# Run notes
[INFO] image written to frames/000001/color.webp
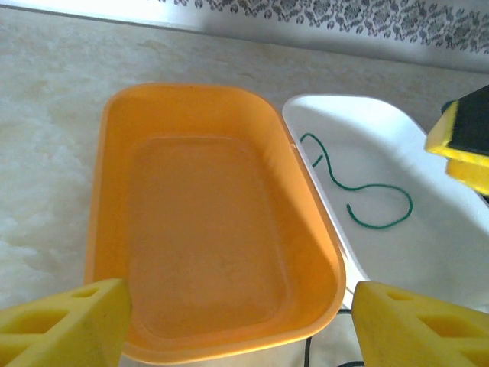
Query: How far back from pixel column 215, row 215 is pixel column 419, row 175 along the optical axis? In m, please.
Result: 0.047m
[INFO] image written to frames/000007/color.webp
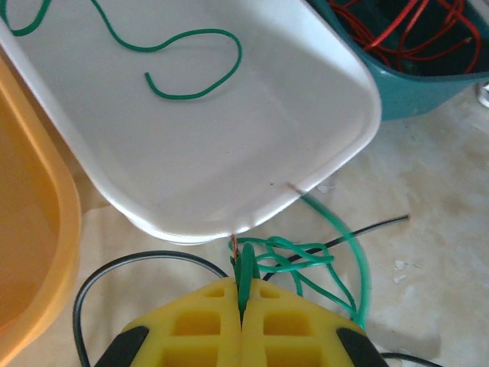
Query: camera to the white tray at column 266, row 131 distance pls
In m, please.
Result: 0.217m
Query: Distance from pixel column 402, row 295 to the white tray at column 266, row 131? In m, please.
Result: 0.142m
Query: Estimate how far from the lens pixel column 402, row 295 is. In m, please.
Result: 0.194m
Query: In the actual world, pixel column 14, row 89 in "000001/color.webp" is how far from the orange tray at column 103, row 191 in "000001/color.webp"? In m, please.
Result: 0.241m
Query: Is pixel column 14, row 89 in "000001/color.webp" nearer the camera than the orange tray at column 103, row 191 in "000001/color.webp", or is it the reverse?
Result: The orange tray at column 103, row 191 in "000001/color.webp"
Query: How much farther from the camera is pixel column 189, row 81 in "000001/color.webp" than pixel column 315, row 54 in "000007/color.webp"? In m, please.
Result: 0.225m
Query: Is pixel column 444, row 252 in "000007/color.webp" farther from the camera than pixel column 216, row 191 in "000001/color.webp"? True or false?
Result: False
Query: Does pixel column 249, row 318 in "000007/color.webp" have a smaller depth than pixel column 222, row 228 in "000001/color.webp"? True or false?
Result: True
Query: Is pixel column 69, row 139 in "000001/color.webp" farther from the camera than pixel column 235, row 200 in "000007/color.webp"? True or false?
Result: True
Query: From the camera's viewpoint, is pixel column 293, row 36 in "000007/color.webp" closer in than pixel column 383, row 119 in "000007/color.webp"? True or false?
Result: True
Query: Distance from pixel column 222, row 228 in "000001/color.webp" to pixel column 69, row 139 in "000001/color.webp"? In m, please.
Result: 0.187m
